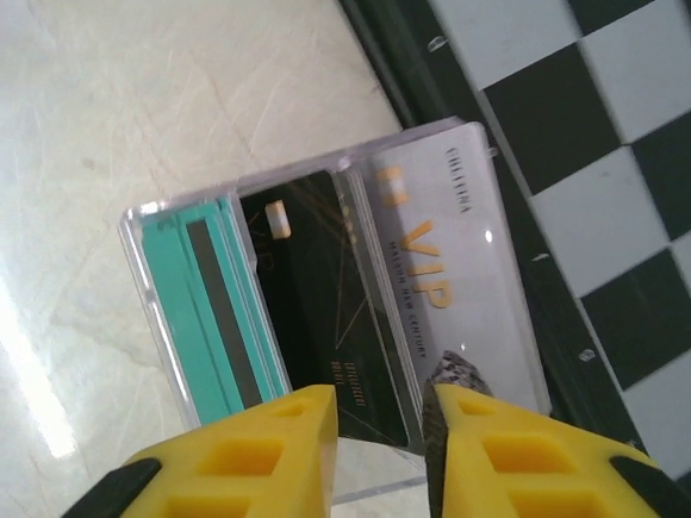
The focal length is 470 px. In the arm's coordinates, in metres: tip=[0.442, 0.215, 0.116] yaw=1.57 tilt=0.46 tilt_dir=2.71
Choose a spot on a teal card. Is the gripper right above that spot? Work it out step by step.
Teal card: pixel (203, 304)
Where the gripper would land: (350, 345)
Offset right in the picture ≈ -0.044 m
Offset up in the picture ≈ 0.012 m
Picture right, in the arm's axes = (cos(yaw), sin(yaw)) = (cos(1.57), sin(1.57)) = (0.001, 1.000)
Picture up, in the arm's axes = (-sin(yaw), cos(yaw)) = (-1.000, 0.001)
Move = offset right * picture right + offset up * picture up = -0.044 * (0.001, 1.000) + 0.012 * (-1.000, 0.001) = (-0.012, -0.044) m
New position = tip + move = (0.442, 0.215) + (-0.012, -0.044) = (0.430, 0.171) m
Distance to move = sqrt((-0.012)^2 + (-0.044)^2) = 0.046 m
Lined up (within 0.02 m)? 0.046 >= 0.02, so no
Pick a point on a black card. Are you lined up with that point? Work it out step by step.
Black card: pixel (315, 291)
Where the gripper would land: (350, 345)
Offset right in the picture ≈ -0.010 m
Offset up in the picture ≈ 0.015 m
Picture right, in the arm's axes = (cos(yaw), sin(yaw)) = (cos(1.57), sin(1.57)) = (0.001, 1.000)
Picture up, in the arm's axes = (-sin(yaw), cos(yaw)) = (-1.000, 0.001)
Move = offset right * picture right + offset up * picture up = -0.010 * (0.001, 1.000) + 0.015 * (-1.000, 0.001) = (-0.015, -0.010) m
New position = tip + move = (0.442, 0.215) + (-0.015, -0.010) = (0.427, 0.205) m
Distance to move = sqrt((-0.015)^2 + (-0.010)^2) = 0.018 m
Lined up (within 0.02 m)? 0.018 < 0.02, so yes
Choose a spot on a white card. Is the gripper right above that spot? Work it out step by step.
White card: pixel (447, 244)
Where the gripper would land: (350, 345)
Offset right in the picture ≈ 0.027 m
Offset up in the picture ≈ 0.030 m
Picture right, in the arm's axes = (cos(yaw), sin(yaw)) = (cos(1.57), sin(1.57)) = (0.001, 1.000)
Picture up, in the arm's axes = (-sin(yaw), cos(yaw)) = (-1.000, 0.001)
Move = offset right * picture right + offset up * picture up = 0.027 * (0.001, 1.000) + 0.030 * (-1.000, 0.001) = (-0.030, 0.027) m
New position = tip + move = (0.442, 0.215) + (-0.030, 0.027) = (0.412, 0.242) m
Distance to move = sqrt((-0.030)^2 + 0.027^2) = 0.040 m
Lined up (within 0.02 m)? 0.040 >= 0.02, so no
